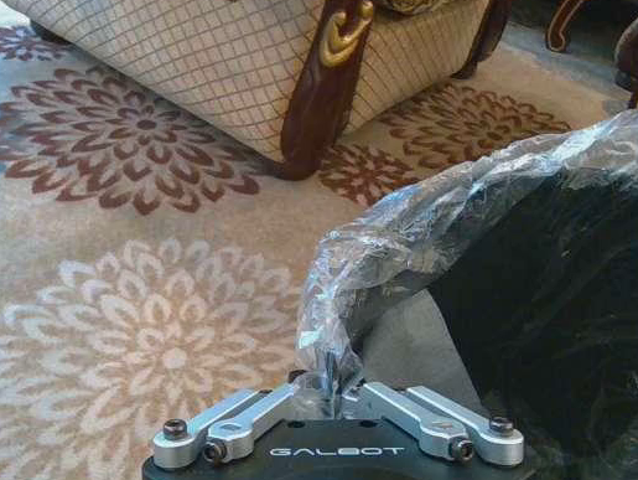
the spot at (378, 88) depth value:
1.032 meters
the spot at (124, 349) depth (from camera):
0.605 meters
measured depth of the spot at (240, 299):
0.705 meters
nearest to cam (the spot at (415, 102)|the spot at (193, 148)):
the spot at (193, 148)
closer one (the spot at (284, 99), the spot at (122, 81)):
the spot at (284, 99)
